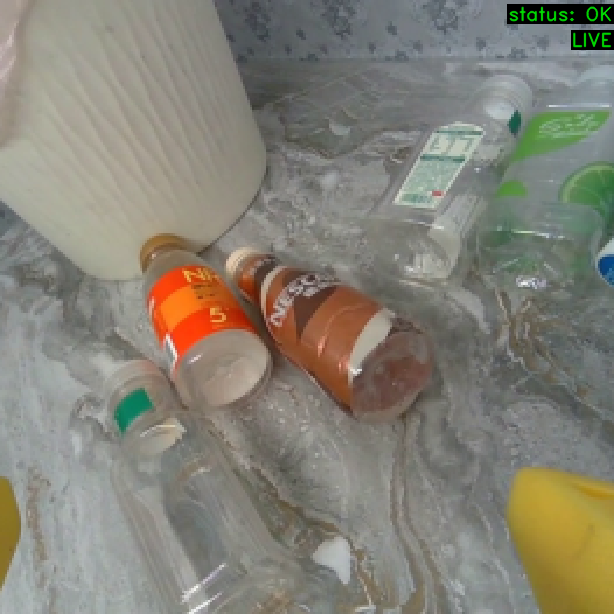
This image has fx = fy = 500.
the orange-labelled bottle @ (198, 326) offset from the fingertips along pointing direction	185 millimeters
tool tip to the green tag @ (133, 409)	208 millimeters
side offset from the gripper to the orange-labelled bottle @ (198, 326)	34 millimeters left
